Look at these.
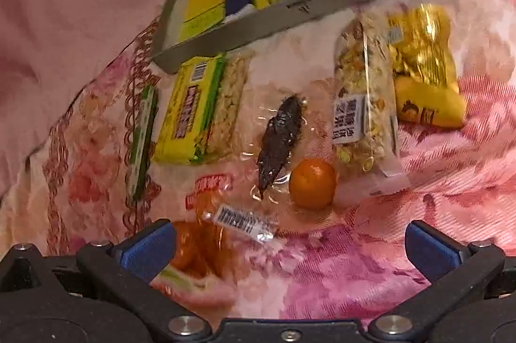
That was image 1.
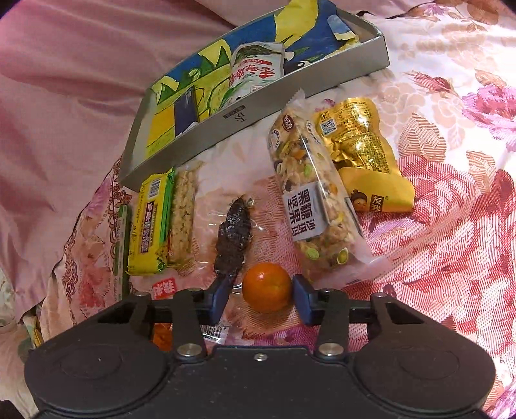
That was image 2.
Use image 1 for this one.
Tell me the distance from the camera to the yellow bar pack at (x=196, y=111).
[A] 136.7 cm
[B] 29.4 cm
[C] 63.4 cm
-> [B]
